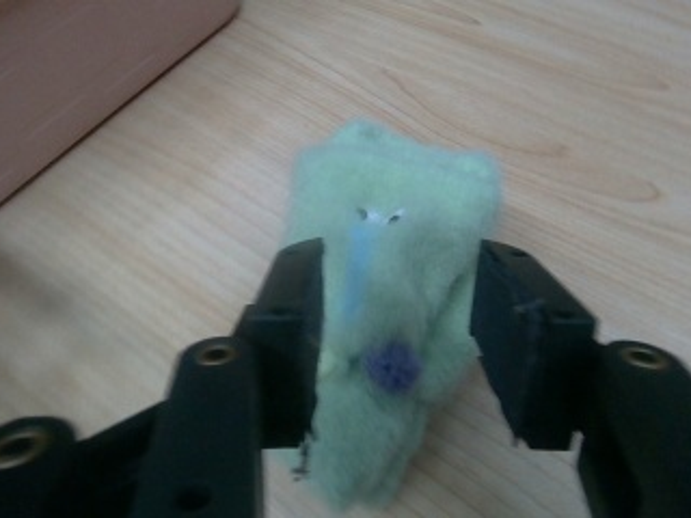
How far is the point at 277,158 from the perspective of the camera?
8.64 inches

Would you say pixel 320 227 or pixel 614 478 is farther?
pixel 320 227

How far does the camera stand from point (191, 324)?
0.606ft

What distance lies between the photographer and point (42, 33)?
18.8 cm

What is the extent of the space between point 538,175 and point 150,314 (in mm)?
173

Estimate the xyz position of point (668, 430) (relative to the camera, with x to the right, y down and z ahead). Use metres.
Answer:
(0.038, 0.020, 0.054)

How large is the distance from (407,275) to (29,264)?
6.97 inches

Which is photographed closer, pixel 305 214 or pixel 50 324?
pixel 305 214

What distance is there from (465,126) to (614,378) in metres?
0.18

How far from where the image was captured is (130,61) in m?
0.23

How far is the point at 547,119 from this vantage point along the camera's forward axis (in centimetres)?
21.8

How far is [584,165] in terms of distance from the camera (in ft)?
0.67

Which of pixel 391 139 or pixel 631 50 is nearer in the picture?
pixel 391 139

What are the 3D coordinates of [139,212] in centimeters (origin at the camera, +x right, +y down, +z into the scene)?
(-9.3, -2.1, 21.2)

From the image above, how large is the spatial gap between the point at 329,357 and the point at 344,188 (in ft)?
0.16

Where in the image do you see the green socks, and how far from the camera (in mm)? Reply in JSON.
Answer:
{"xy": [387, 314], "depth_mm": 108}

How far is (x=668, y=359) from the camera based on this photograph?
0.07 m

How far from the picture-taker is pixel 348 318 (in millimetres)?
113
